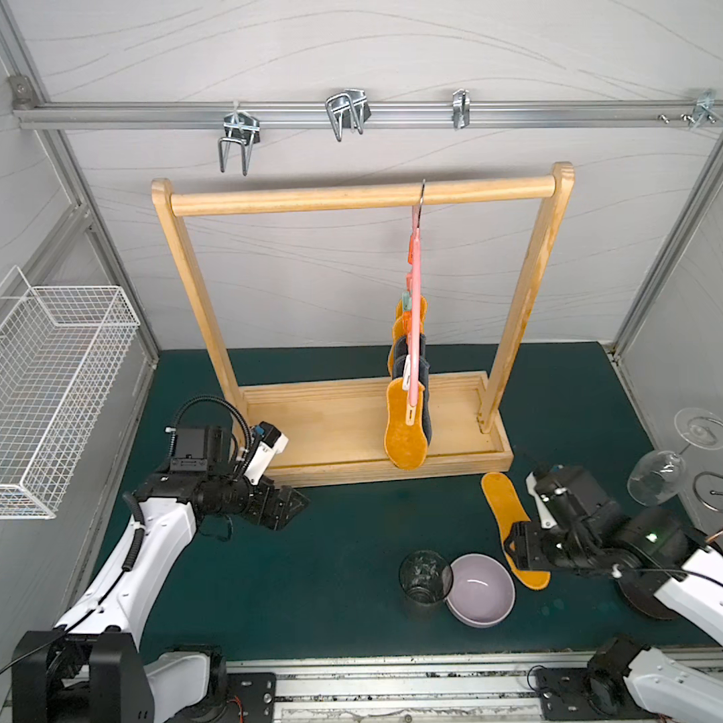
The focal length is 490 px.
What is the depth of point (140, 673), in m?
0.425
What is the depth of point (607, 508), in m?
0.571
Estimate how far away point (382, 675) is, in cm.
78.4
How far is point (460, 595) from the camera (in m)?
0.839
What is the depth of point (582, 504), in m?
0.565
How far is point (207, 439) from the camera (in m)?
0.685
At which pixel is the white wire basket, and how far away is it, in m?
(49, 360), 0.776 m
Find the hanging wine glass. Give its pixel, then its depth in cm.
(701, 428), 68.0 cm
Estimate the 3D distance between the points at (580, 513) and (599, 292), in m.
0.751
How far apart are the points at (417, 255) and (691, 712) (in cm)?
65.5
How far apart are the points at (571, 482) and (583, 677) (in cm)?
41.1
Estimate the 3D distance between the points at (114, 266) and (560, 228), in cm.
88.6
